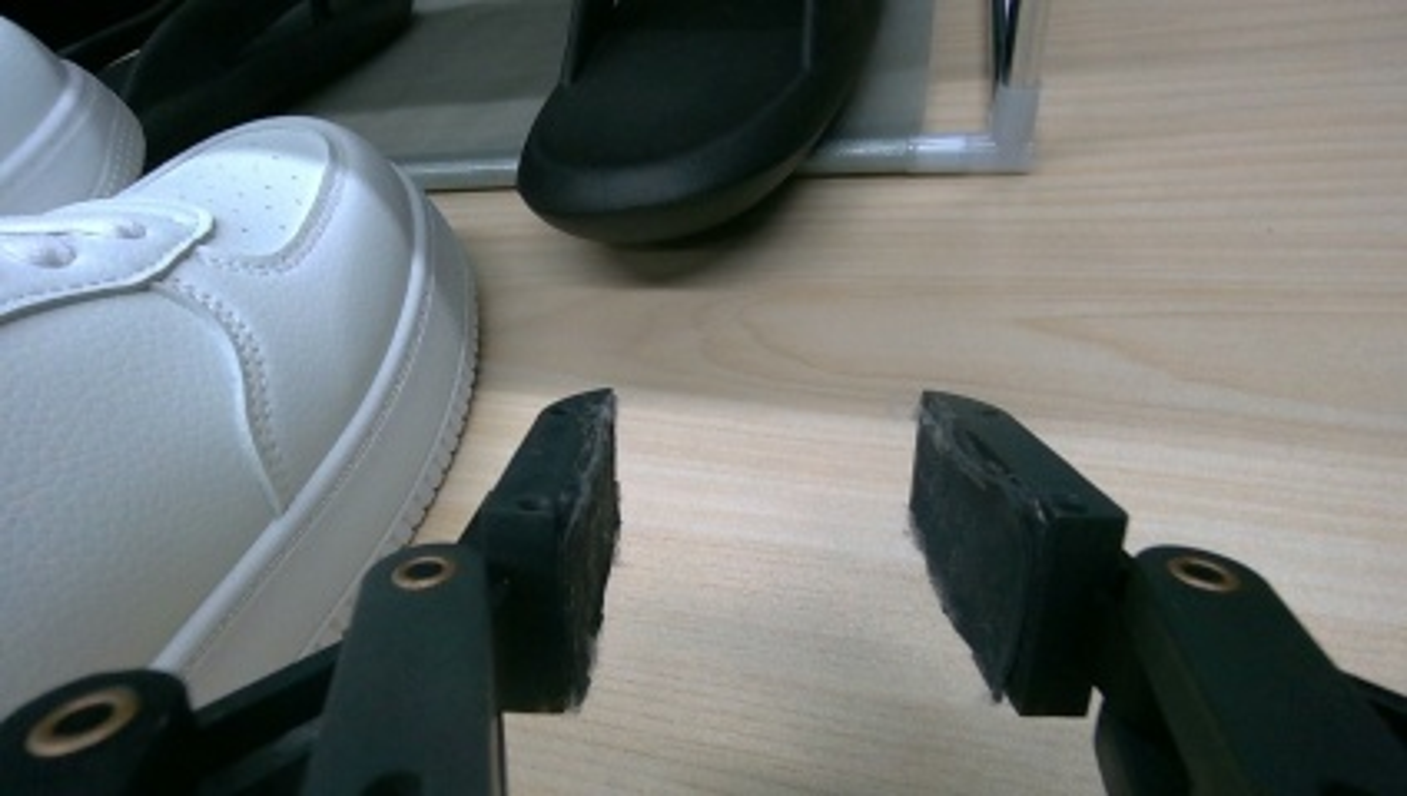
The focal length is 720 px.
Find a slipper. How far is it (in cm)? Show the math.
Pixel: (705, 84)
Endpoints: (535, 121), (831, 121)
Span in pixels = 831 − 535 = 296 px
Real span ≈ 8.6 cm
Depth = focal length × real span ÷ span in pixels = 720 × 8.6 ÷ 296 = 20.9 cm
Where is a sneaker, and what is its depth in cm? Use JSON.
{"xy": [240, 320], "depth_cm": 13.9}
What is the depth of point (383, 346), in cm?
16.4
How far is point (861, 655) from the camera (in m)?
0.129
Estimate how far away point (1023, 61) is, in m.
0.192
